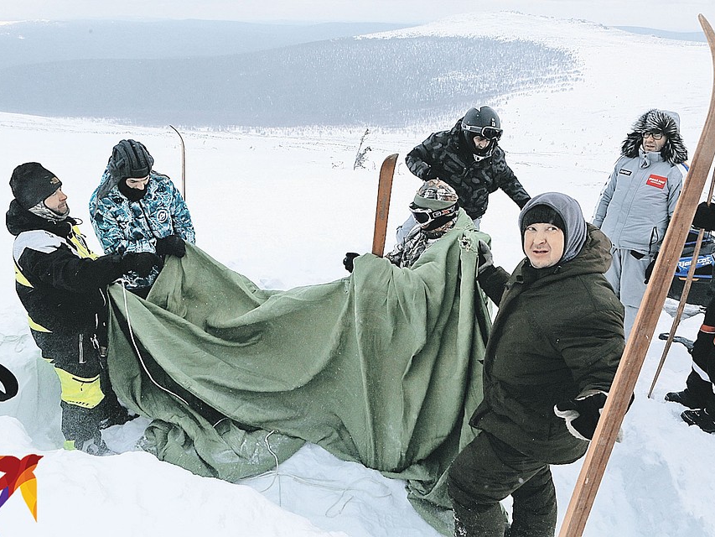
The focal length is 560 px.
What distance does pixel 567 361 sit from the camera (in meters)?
1.69

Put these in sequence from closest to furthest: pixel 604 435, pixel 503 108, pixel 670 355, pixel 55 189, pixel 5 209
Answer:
pixel 604 435 < pixel 55 189 < pixel 670 355 < pixel 5 209 < pixel 503 108

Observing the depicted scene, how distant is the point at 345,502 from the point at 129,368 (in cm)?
140

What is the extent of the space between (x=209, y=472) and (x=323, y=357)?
0.80 metres

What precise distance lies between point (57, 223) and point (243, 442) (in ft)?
4.65

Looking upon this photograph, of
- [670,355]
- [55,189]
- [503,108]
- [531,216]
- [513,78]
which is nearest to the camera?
[531,216]

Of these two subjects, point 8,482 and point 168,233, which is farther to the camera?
point 168,233

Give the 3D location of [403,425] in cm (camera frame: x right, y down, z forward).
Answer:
(22, 76, 273)

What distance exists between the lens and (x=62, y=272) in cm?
254

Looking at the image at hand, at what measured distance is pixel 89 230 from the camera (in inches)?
246

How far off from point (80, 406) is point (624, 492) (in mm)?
2773

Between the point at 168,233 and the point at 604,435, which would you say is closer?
the point at 604,435

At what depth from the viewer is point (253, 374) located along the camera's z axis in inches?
122

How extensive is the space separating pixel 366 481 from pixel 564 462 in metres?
1.07

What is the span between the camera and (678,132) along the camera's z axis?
11.2 feet

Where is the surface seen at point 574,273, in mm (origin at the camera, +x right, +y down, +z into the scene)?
(683, 17, 1764)

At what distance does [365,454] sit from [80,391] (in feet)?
4.90

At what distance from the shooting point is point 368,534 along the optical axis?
248 cm

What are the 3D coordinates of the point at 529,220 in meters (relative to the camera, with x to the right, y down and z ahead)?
(0.56, -0.16, 1.83)

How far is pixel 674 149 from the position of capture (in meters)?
3.46

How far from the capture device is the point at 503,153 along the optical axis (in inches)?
156

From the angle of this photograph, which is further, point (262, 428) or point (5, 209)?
point (5, 209)

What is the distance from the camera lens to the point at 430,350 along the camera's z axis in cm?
269
